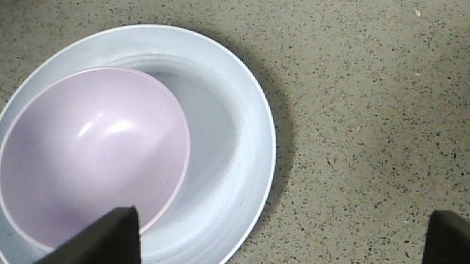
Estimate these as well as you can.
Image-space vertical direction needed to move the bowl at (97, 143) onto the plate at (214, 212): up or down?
Down.
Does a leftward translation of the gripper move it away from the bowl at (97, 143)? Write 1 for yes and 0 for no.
0
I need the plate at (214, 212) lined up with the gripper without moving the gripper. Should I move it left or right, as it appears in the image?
Right.
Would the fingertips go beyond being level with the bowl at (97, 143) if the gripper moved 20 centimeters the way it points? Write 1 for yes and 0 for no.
0
